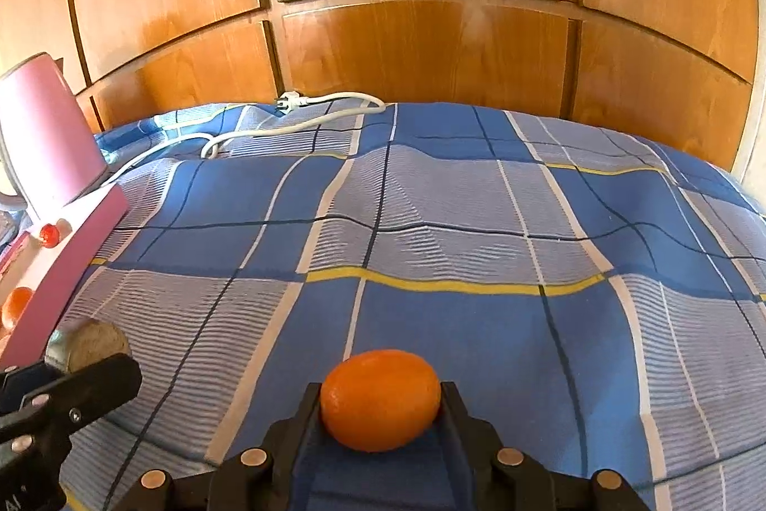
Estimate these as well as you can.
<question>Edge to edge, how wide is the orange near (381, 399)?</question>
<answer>1.5 inches</answer>
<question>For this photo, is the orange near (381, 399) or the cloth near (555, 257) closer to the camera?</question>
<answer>The orange</answer>
